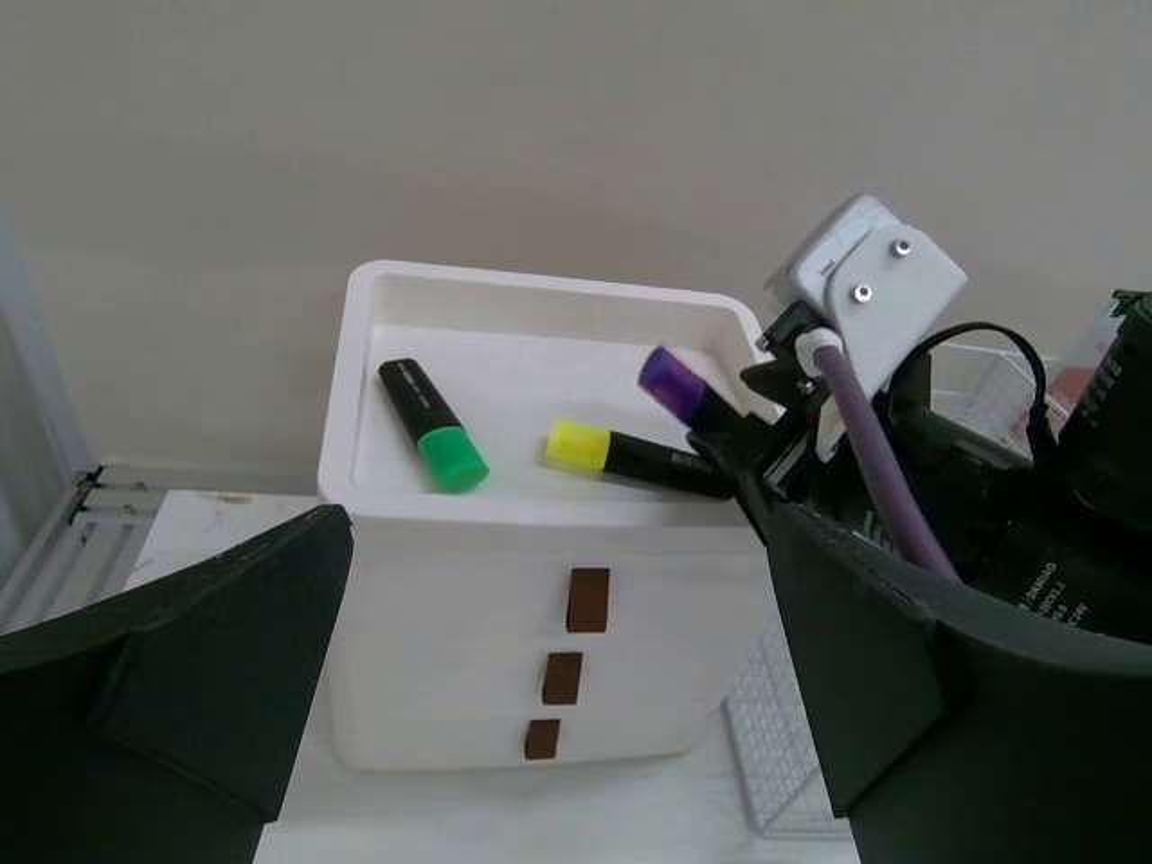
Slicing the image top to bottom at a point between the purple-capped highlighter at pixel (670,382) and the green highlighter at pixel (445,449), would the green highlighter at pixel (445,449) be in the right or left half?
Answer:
left
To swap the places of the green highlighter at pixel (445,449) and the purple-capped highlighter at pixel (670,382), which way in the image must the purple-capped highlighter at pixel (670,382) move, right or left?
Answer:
left
